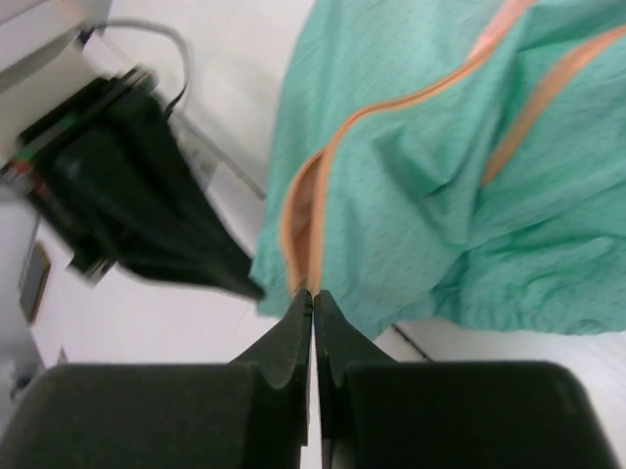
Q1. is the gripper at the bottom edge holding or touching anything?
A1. Its fingertips are together right by the cloth's orange edging, but it's not clear whether they're gripping it.

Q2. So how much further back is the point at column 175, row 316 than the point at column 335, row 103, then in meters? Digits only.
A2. 0.175

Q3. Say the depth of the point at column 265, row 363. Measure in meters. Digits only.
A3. 0.078

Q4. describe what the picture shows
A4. A wrist camera looks past black gripper fingers at a crumpled teal cloth item with orange edging on a white surface, with another dark robotic tool reaching in from the left.

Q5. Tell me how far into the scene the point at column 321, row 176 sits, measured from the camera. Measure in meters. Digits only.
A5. 0.203

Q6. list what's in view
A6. teal fabric with orange trim, black gripper fingers, another dark robot gripper or tool, white surface

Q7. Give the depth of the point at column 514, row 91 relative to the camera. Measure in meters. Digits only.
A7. 0.210

